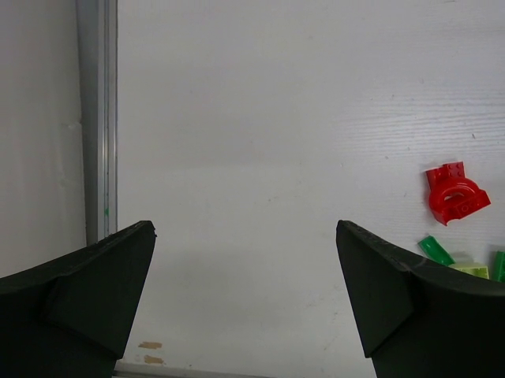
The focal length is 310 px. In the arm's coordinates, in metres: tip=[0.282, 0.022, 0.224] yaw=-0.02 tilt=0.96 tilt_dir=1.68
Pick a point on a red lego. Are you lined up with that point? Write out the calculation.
Red lego: pixel (456, 197)
Spot straight below the gripper: (284, 218)
Gap right in the image: about 0.178 m
Gap up in the image: about 0.021 m
Image right, in the arm's axes = (cos(yaw), sin(yaw)) = (cos(-0.02), sin(-0.02)) = (1.000, -0.020)
Image up, in the arm's axes = (-sin(yaw), cos(yaw)) = (0.020, 1.000)
Move = gap right * image right + gap up * image up = 0.178 * (1.000, -0.020) + 0.021 * (0.020, 1.000) = (0.178, 0.017) m
Target = tip + move = (0.282, 0.022) + (0.178, 0.017) = (0.460, 0.039) m
Distance to move = sqrt(0.178^2 + 0.017^2) = 0.179 m
Lined up (within 0.02 m)? 0.179 >= 0.02, so no
